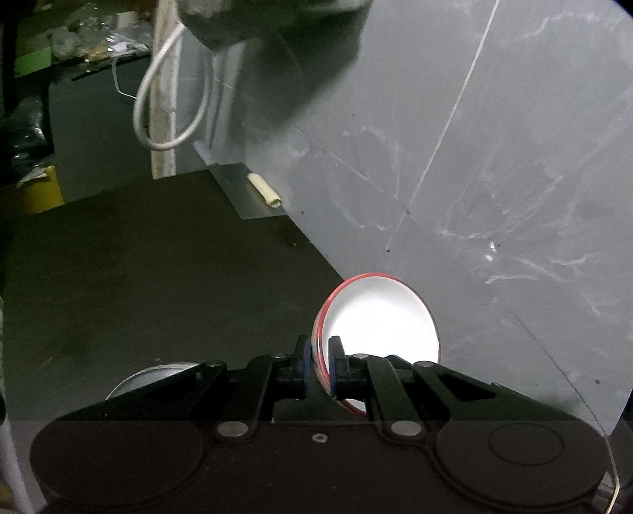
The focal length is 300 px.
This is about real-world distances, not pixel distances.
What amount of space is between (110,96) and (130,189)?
644 mm

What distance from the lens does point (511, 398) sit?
6.1 centimetres

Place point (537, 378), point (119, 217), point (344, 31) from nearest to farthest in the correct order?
point (537, 378) → point (344, 31) → point (119, 217)

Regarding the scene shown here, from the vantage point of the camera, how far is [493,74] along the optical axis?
0.174 m

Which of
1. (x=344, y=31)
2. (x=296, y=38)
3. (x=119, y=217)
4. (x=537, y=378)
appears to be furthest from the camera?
(x=119, y=217)

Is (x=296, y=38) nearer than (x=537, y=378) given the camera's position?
No

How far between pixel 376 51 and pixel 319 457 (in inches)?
13.67

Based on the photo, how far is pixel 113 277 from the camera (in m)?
0.314

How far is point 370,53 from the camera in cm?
25.7

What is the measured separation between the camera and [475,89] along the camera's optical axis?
7.58 inches

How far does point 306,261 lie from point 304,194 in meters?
0.103

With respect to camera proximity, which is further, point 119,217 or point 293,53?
point 119,217

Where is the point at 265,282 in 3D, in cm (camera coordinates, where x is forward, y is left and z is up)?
(37.8, 7.0, -1.3)

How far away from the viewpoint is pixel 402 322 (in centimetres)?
19.9

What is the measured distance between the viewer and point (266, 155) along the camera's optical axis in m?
0.488

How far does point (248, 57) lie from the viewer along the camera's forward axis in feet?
1.440

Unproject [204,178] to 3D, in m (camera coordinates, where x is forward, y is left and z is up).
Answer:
(0.504, 0.215, 0.174)

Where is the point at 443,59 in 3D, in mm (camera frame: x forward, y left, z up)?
(201, -113, 194)

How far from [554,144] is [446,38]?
13.6 cm

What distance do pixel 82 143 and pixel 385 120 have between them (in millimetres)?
1069

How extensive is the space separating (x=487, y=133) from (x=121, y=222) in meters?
0.486

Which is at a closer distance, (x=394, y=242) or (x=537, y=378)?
(x=537, y=378)

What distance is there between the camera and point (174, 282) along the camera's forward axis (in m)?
0.339
